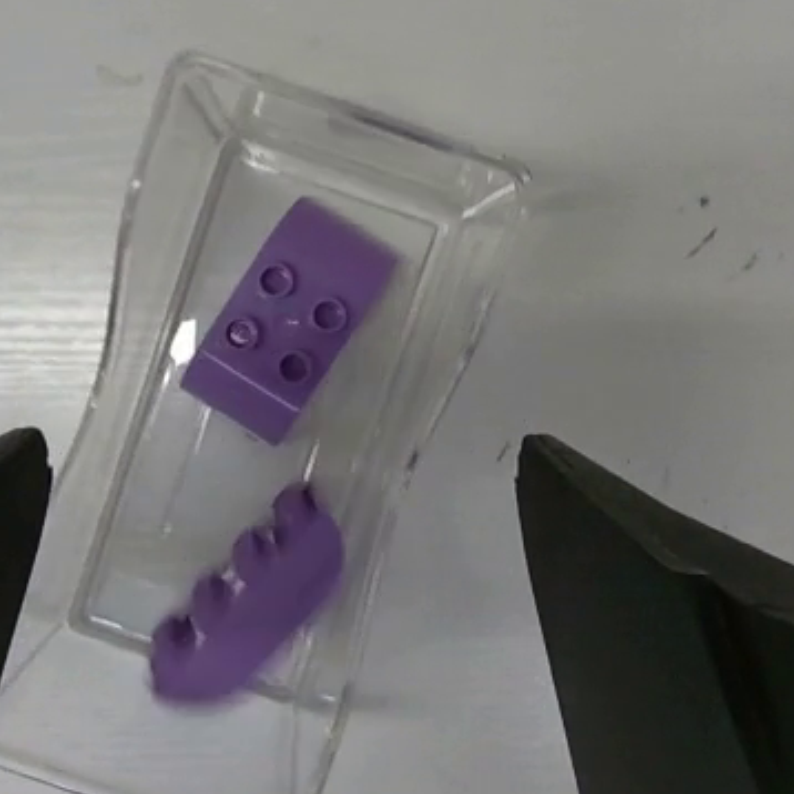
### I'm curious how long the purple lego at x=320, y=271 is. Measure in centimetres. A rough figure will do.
6 centimeters.

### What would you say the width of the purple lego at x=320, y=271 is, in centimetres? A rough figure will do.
3 centimeters.

